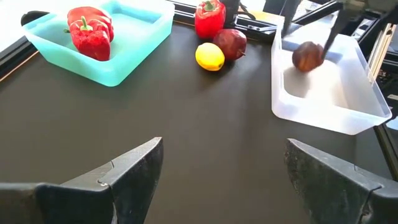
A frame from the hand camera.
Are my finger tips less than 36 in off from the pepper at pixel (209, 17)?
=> yes
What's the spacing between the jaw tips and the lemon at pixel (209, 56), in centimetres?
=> 33.0
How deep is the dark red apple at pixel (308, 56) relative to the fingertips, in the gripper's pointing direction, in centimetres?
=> 34.4
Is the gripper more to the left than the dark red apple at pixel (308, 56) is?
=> yes
